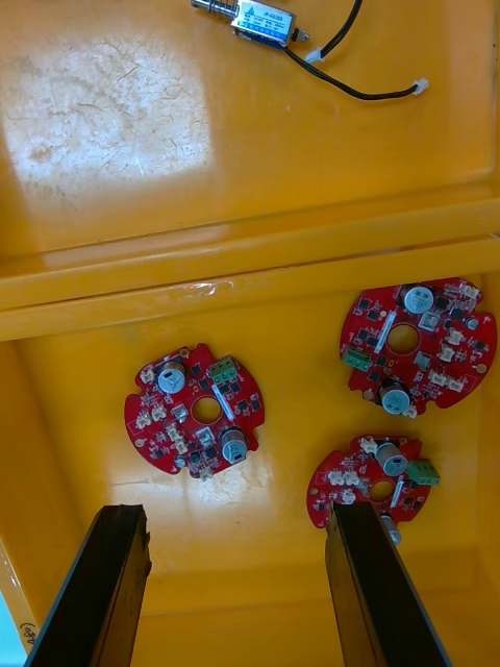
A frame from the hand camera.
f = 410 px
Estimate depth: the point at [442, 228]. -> About 0.175 metres
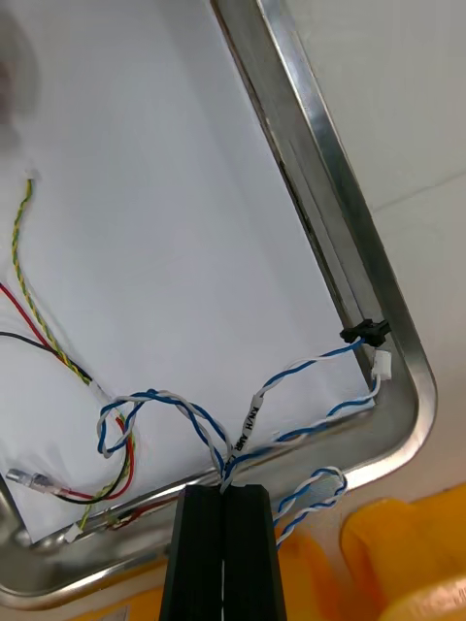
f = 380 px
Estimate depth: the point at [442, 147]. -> About 0.195 metres
